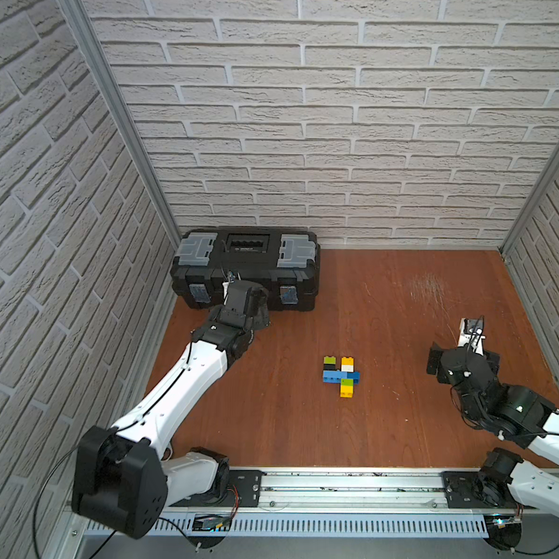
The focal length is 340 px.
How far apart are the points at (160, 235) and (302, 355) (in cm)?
64.2
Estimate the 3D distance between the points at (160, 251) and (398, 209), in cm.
80.9
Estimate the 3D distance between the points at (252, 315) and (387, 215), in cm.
68.6
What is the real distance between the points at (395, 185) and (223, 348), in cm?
77.4
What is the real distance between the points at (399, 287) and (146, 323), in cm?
81.0
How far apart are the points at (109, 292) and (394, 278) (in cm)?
83.5
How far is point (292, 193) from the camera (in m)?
1.11
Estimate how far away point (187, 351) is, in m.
0.54
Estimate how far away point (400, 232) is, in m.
1.23
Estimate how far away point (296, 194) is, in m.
1.10
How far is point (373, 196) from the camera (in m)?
1.10
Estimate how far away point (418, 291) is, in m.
1.11
